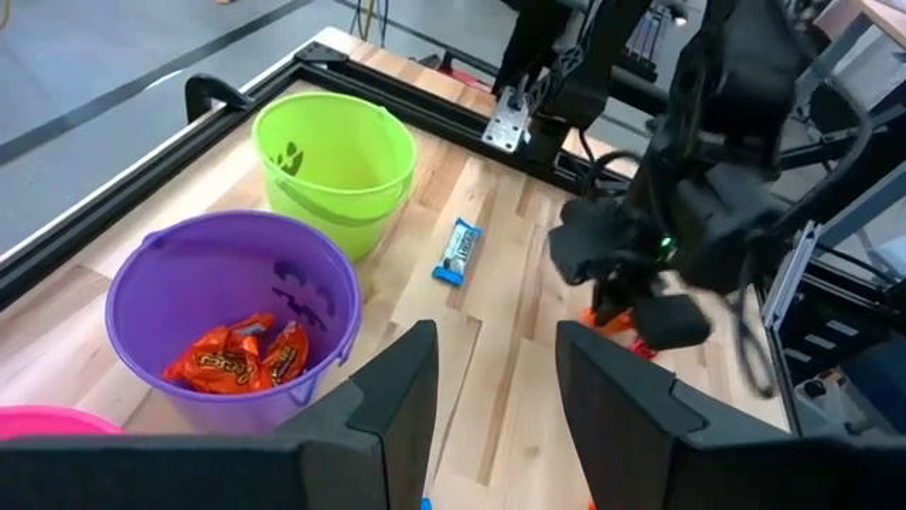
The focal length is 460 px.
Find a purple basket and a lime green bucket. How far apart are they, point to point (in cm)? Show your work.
Purple basket: at (234, 264), depth ≈ 35.8 cm
Lime green bucket: at (334, 146), depth ≈ 49.4 cm
Difference across the image ≈ 13.2 cm
Depth difference = 49.4 - 35.8 = 13.6 cm
Straight-line distance = √(difference across the image² + depth difference²) = √(13.2² + 13.6²) = 19.0 cm
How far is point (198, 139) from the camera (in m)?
0.50
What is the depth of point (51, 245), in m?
0.38
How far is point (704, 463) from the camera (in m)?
0.05
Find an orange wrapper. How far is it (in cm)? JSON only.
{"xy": [288, 353], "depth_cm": 36.9}
